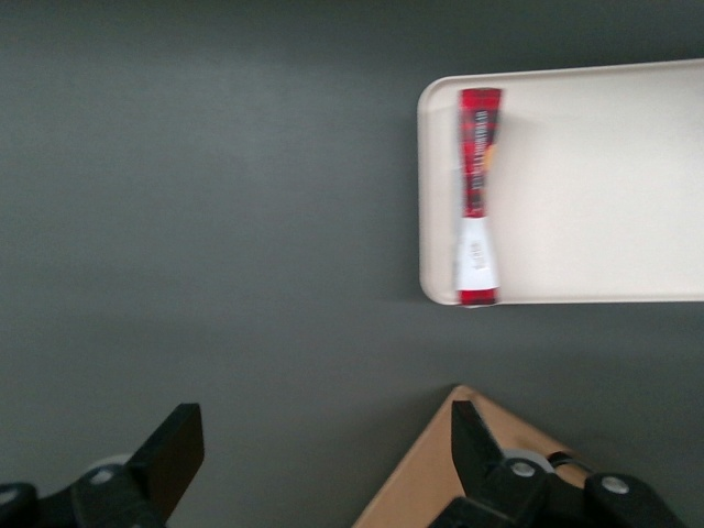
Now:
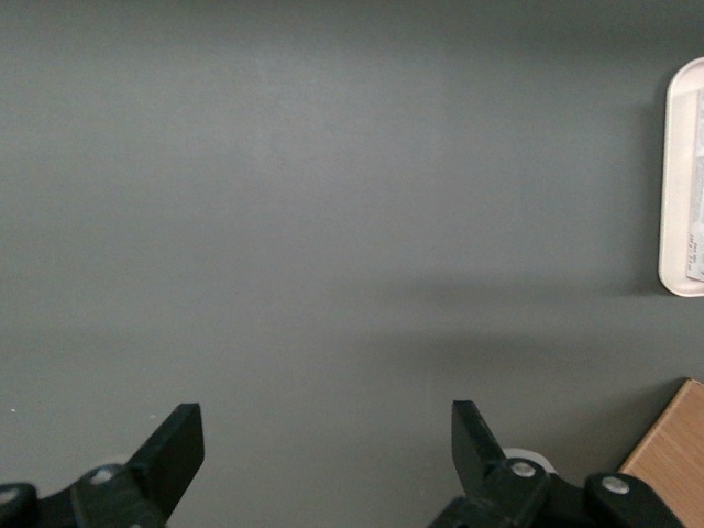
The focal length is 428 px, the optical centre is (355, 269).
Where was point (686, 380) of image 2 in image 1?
[457, 385]
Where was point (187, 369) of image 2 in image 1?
[7, 344]
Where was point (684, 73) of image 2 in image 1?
[433, 90]
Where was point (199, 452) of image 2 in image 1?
on the gripper
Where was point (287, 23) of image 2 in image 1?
[80, 29]
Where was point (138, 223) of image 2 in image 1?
out of view
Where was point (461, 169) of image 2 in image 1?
[238, 172]
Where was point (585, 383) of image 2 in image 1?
[364, 383]
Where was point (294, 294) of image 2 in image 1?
[98, 280]
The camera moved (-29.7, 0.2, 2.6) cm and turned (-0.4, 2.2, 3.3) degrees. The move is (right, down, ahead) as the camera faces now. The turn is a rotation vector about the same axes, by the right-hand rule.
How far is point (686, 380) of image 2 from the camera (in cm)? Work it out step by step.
Match in image 1: (457, 385)
Lens distortion: small
With the camera's turn undone = (457, 385) rotated by (0.4, -2.2, -3.3) degrees = (446, 375)
Shift in x = 446 - 686 = -240 px
Pixels from centre = 446 - 355 = 91 px
Depth = (focal length * move right - pixels from centre * move ahead) / shift = (428 * (-29.7) - 91 * 2.6) / (-240) = (-12711.6 - 236.6) / (-240) = -12948.2 / (-240) = 54.0 cm
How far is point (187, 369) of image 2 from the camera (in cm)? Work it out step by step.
Match in image 1: (7, 344)
Lens distortion: small
With the camera's turn undone = (7, 344) rotated by (0.4, -2.2, -3.3) degrees = (-16, 364)
Shift in x = -16 - 187 = -203 px
Pixels from centre = -16 - 355 = -371 px
Depth = (focal length * move right - pixels from centre * move ahead) / shift = (428 * (-29.7) - (-371) * 2.6) / (-203) = (-12711.6 - (-964.6)) / (-203) = -11747 / (-203) = 57.9 cm
